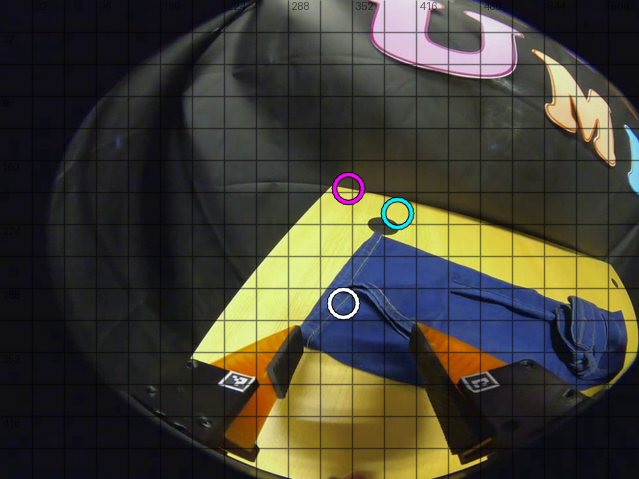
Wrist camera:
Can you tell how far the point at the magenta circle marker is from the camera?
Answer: 47.9 centimeters
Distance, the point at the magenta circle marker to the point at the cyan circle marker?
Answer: 14.0 centimeters
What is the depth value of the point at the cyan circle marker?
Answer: 40.0 centimeters
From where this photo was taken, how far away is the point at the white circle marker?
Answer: 21.2 centimeters
